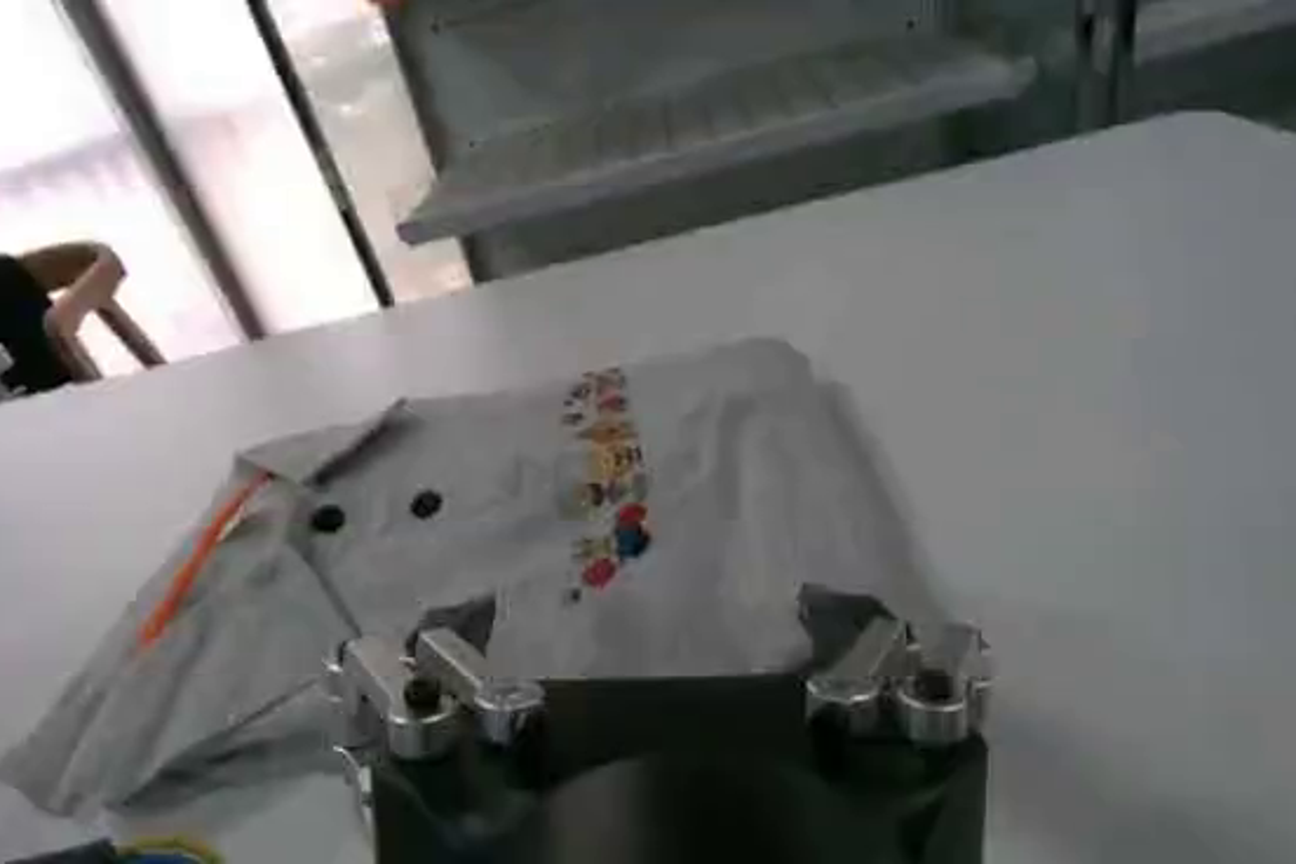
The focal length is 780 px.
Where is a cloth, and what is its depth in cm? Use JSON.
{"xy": [621, 505], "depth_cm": 30.5}
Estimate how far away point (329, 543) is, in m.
0.336
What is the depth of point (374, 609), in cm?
30.0
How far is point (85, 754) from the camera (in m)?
0.285
